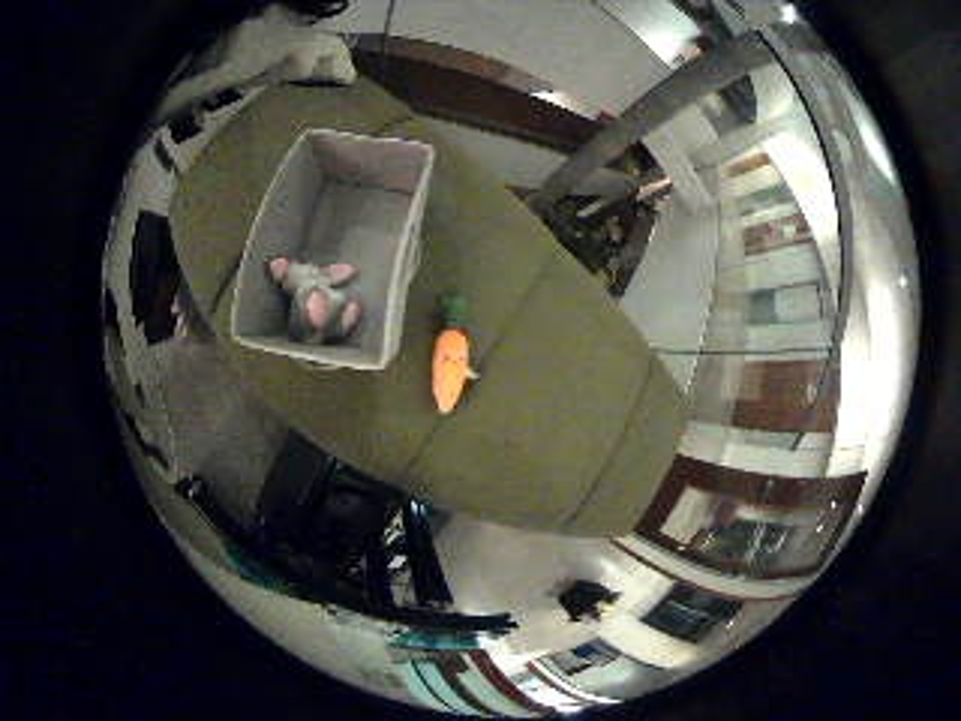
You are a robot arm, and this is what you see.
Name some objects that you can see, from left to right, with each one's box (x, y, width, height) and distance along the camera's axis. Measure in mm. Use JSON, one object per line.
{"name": "gray plush mouse", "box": [267, 258, 96, 84], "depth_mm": 270}
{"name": "orange carrot toy", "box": [432, 294, 45, 121], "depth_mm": 387}

